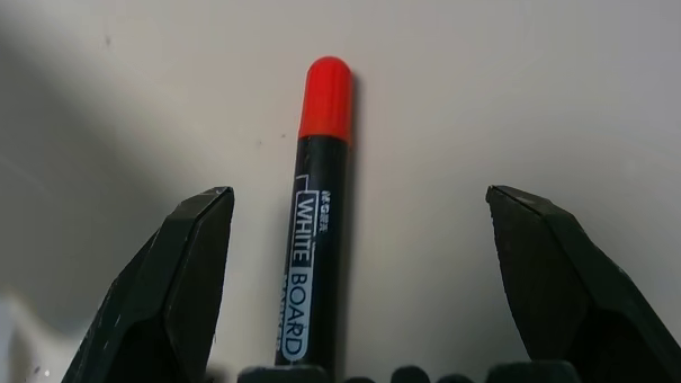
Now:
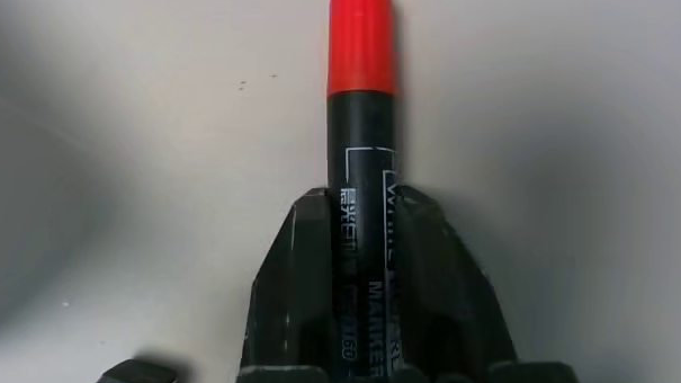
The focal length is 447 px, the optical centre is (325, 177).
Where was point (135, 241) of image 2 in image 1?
hidden
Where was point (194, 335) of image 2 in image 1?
[227, 343]
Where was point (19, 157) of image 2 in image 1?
[86, 210]
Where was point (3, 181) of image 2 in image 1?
[73, 231]
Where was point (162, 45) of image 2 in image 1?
[197, 119]
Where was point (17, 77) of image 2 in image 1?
[87, 150]
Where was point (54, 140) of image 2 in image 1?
[114, 195]
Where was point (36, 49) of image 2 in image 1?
[102, 129]
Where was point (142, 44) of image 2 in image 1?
[182, 119]
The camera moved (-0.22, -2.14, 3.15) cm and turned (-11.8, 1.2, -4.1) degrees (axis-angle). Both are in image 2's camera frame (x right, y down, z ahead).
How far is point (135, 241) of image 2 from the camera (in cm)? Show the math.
In image 1: hidden, so can't triangulate
Estimated depth: about 12.2 cm
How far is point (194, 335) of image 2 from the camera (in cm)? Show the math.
In image 1: (227, 343)
Lens distortion: small
Corrected for the turn = (227, 343) rotated by (11.8, -1.2, 4.1) degrees = (214, 238)
Shift in y = 238 - 335 = -97 px
Pixels from centre = 238 - 177 = 61 px
Depth = (focal length * move down - pixels from centre * move ahead) / shift = (447 * (-2.14) - 61 * 3.15) / (-97) = (-956.58 - 192.15) / (-97) = -1148.73 / (-97) = 11.8 cm
